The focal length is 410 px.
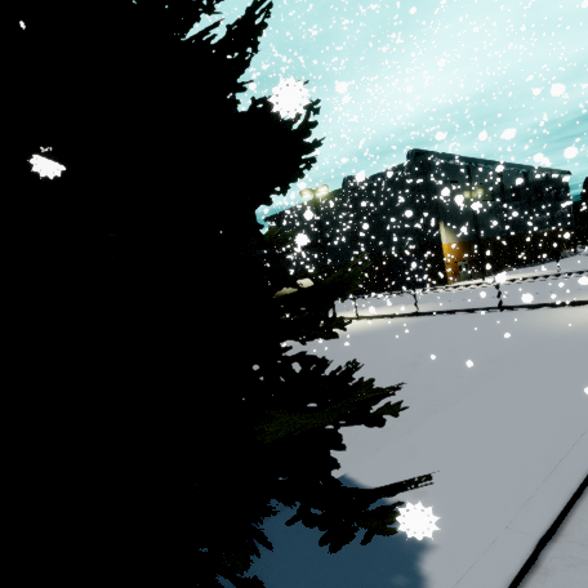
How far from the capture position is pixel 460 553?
14.7ft

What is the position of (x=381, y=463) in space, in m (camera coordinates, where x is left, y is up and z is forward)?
(-1.45, -2.84, 6.89)

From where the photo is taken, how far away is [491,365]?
12.5 m

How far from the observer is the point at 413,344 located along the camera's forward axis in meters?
17.6

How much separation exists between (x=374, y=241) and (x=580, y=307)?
3872 cm

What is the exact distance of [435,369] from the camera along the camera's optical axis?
13053 mm

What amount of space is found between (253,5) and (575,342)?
13295mm

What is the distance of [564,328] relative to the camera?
16155 mm

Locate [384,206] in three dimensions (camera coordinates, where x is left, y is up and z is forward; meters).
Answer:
(-12.02, 11.47, 56.12)

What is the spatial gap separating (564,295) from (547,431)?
20.1 metres

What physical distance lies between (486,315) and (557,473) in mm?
18157

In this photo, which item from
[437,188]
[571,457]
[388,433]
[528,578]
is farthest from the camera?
[437,188]

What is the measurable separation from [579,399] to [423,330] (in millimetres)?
12478

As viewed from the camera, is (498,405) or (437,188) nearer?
(498,405)

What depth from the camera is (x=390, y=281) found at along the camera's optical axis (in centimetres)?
5708

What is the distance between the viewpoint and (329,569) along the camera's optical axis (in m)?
4.50

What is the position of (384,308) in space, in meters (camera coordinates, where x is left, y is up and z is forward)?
(-7.39, -1.26, 34.20)

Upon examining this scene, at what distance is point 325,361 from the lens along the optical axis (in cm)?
649

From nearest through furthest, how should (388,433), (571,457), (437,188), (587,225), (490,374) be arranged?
(571,457) < (388,433) < (490,374) < (437,188) < (587,225)

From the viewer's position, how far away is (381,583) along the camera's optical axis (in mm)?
4184

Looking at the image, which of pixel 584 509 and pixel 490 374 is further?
pixel 490 374

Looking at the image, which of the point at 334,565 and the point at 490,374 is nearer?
the point at 334,565

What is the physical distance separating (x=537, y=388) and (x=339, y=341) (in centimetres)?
1291
